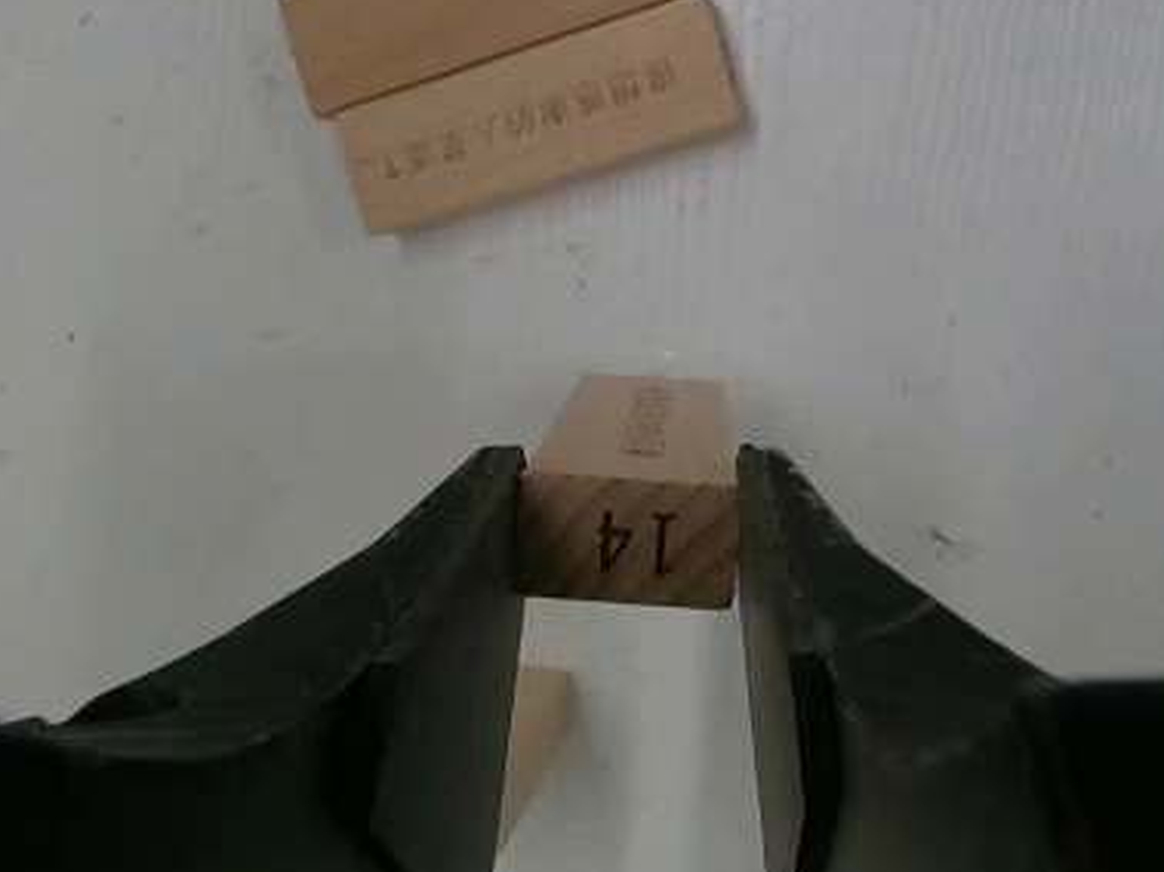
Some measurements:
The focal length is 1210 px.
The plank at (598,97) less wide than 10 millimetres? no
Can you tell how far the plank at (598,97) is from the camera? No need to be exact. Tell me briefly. 219 millimetres.
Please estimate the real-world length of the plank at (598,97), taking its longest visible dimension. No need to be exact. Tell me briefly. Looks like 74 millimetres.
